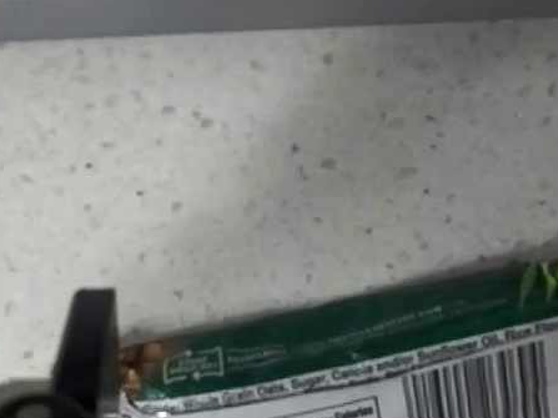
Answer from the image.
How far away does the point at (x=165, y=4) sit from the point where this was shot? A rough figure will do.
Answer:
Approximately 17 cm.
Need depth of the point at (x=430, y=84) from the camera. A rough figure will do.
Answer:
Approximately 20 cm.
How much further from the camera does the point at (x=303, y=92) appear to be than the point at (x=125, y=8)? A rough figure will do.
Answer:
Approximately 3 cm.
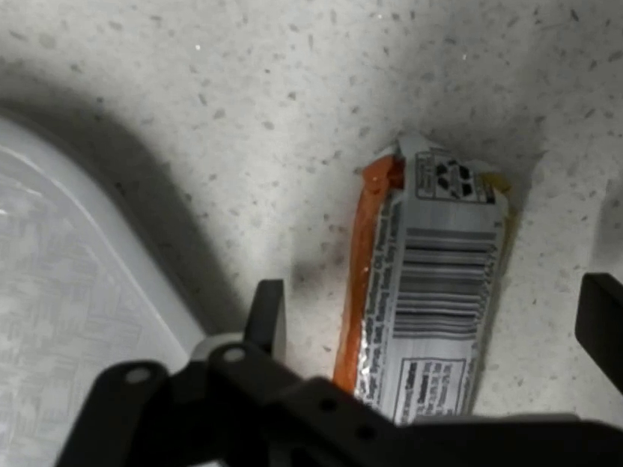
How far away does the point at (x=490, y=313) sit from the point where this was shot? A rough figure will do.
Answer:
Approximately 18 cm.
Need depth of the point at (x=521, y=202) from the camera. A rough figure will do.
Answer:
Approximately 17 cm.
